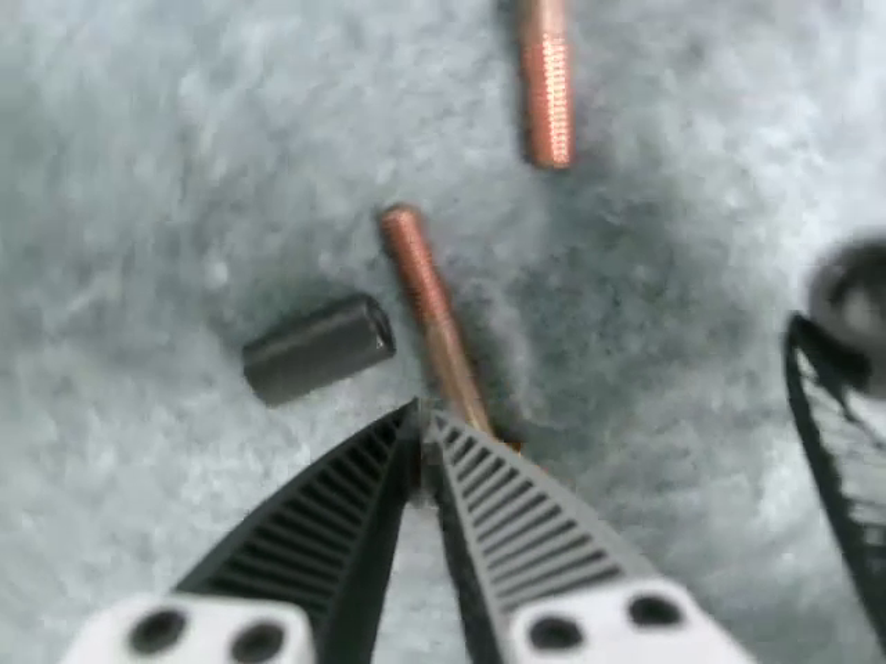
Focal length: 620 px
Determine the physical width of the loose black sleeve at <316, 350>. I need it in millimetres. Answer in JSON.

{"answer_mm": 18}

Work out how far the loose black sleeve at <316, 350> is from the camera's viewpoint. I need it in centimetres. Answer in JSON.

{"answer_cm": 14.9}

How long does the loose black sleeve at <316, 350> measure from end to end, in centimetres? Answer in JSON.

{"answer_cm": 3.7}

